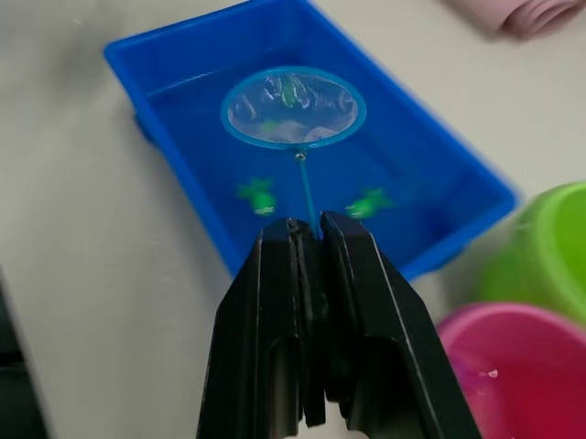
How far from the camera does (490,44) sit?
1.423ft

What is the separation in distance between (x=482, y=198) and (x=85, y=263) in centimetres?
29.8

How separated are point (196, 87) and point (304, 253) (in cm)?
32.0

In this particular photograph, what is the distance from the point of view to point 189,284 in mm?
264

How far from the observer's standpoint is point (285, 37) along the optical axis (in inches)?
14.34

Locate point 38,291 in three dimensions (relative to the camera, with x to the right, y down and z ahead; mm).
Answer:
(-190, 56, 264)

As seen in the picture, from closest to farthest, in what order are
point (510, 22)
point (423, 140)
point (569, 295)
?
point (569, 295)
point (423, 140)
point (510, 22)

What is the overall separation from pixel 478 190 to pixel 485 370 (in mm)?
116

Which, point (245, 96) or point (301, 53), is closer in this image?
point (245, 96)

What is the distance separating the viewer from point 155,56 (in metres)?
0.313

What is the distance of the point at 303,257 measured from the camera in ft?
0.238

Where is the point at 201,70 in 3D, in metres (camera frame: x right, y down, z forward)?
(-0.089, -0.143, 0.348)

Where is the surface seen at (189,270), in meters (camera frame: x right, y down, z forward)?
(-0.077, 0.040, 0.268)

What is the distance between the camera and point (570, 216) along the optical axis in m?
0.231

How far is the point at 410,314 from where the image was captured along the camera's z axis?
6.1cm

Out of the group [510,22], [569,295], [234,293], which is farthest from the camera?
[510,22]

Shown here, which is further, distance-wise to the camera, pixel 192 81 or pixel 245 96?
pixel 192 81

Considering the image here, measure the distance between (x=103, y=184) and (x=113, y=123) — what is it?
2.62 inches

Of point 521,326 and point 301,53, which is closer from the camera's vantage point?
point 521,326

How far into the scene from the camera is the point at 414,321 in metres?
0.061

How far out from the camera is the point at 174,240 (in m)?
0.279

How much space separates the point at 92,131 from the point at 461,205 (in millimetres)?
330
